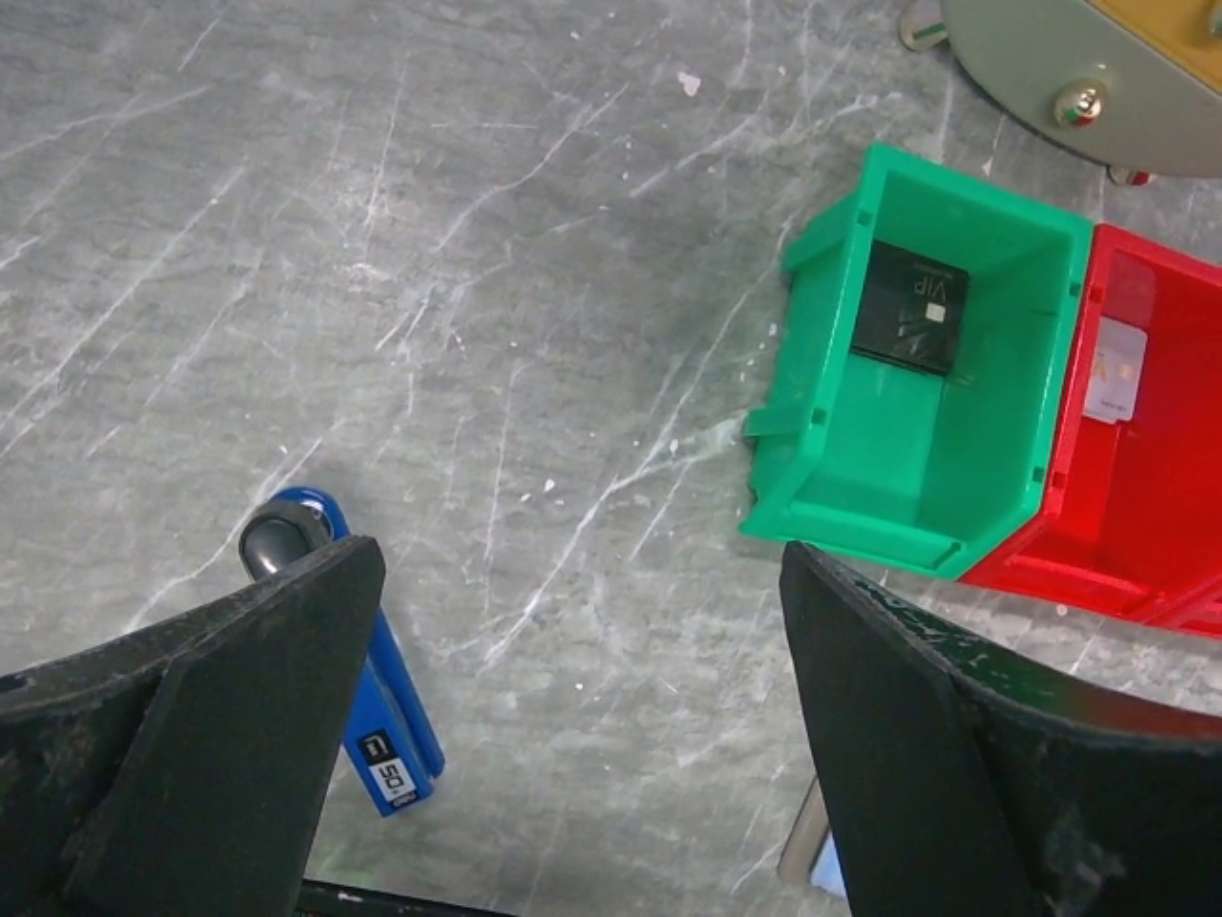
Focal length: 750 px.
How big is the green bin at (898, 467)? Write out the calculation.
Physical size: about 18.3 cm
Opposite edges: (872, 558), (957, 173)
Size in the image = sqrt((957 - 872)^2 + (558 - 173)^2) = 394 px
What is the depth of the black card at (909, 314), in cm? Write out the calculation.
Physical size: about 5.9 cm
Opposite edges: (899, 363), (923, 257)
Size in the image = sqrt((923 - 899)^2 + (363 - 257)^2) = 109 px
Distance from the camera = focal length * physical size / size in the image = 750 * 5.9 / 109 = 40.6 cm
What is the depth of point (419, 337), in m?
0.362
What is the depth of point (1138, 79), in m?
0.349
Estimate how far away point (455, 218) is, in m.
0.365
